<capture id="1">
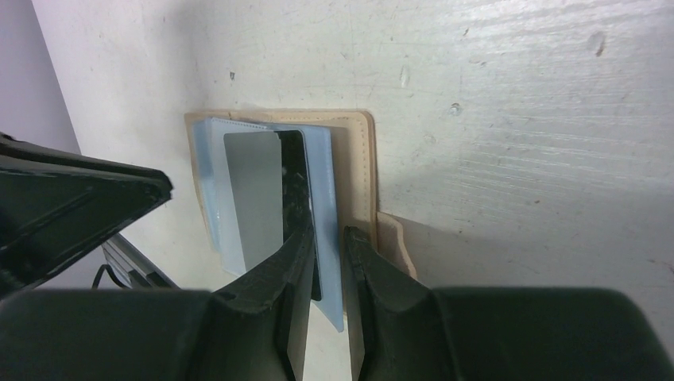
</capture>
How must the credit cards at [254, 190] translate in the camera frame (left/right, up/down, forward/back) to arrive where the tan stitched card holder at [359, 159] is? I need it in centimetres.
right 5.5 cm, up 1.3 cm and back 5.2 cm
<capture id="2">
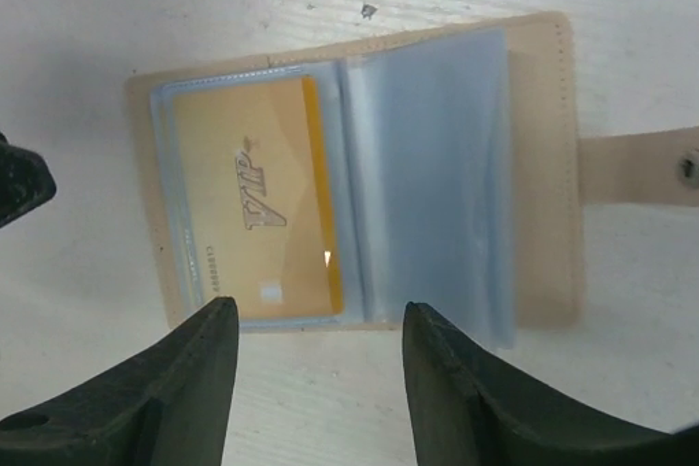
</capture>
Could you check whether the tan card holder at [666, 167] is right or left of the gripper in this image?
right
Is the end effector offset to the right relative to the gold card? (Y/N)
Y
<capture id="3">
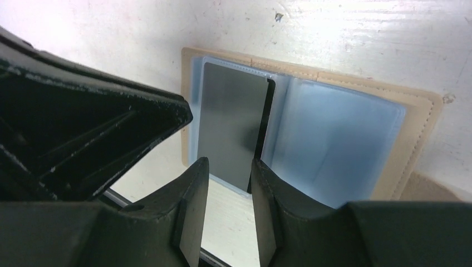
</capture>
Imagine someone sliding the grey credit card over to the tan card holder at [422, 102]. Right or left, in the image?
right
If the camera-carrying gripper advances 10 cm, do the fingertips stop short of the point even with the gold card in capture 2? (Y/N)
N
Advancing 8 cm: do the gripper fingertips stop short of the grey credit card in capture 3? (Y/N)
N
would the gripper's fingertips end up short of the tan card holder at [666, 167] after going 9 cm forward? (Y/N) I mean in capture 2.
N
